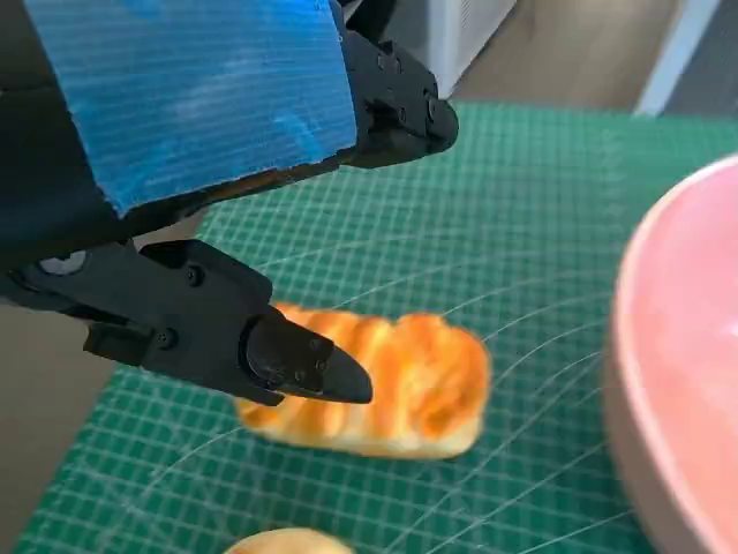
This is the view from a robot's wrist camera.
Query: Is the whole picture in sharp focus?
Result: No, the gripper is fairly sharp, but the things beyond it look blurry.
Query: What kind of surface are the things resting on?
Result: A green mat with grid lines
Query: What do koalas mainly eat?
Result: Eucalyptus leaves
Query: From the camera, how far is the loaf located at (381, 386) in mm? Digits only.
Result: 185
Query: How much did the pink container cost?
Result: I can't tell its price from the photo.
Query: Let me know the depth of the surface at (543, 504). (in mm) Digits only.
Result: 190
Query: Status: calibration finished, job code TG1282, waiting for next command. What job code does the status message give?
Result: TG1282
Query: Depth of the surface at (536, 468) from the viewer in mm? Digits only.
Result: 198
